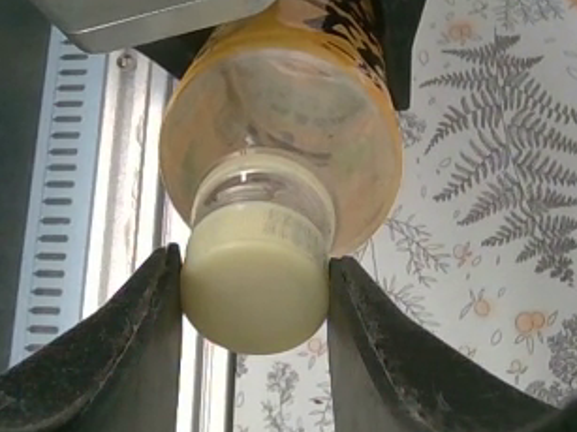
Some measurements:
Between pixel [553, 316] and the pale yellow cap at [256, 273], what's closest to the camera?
The pale yellow cap at [256, 273] is the nearer one.
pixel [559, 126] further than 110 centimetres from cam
No.
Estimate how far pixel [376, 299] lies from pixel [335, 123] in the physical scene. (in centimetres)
approx 6.5 centimetres
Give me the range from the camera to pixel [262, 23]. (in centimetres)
Its depth is about 18.0 centimetres.
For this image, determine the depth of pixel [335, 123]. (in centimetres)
The depth is 17.2 centimetres.
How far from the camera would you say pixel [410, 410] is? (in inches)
2.9 inches.
